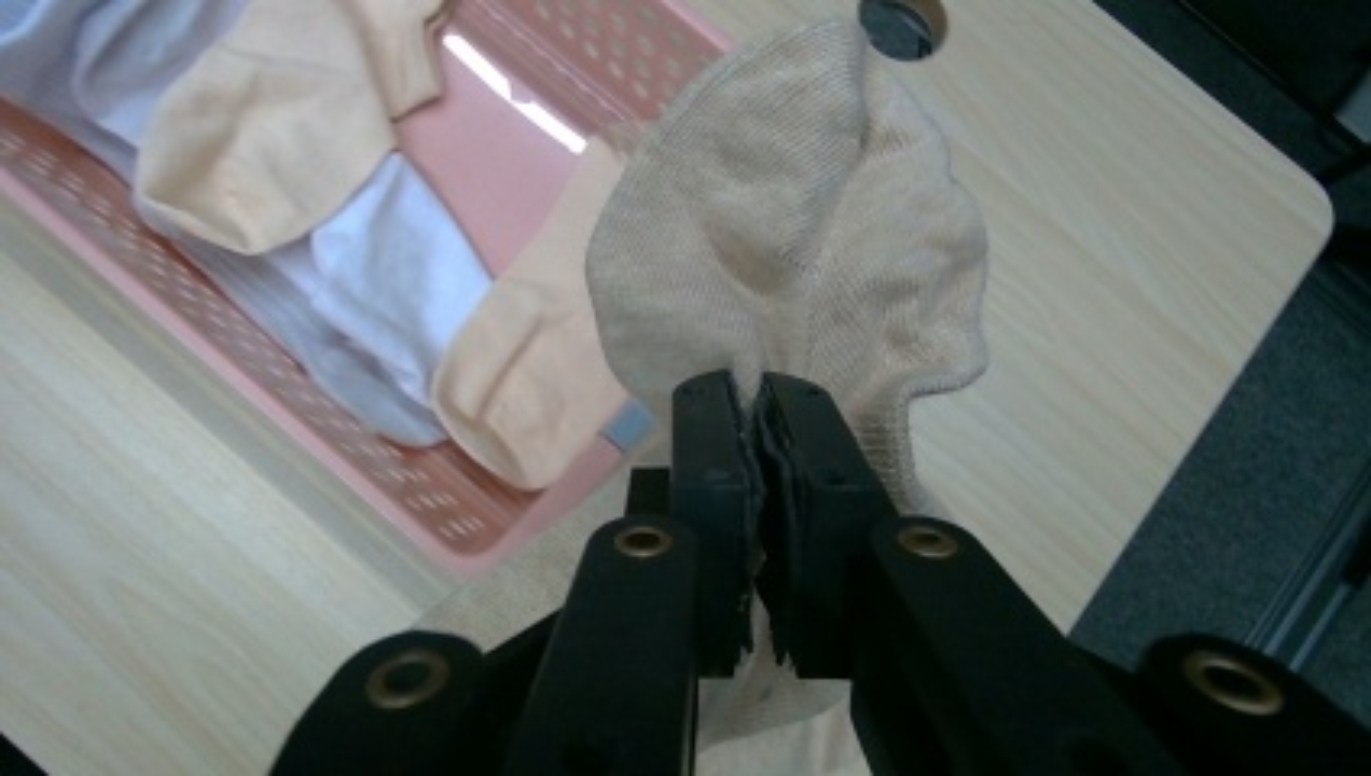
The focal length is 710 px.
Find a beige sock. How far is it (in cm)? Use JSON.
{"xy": [269, 140], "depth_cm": 30.2}
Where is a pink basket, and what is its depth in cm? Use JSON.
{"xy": [596, 56], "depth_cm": 32.4}
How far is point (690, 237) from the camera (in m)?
0.134
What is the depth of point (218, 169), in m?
0.297
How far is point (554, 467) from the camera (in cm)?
30.8
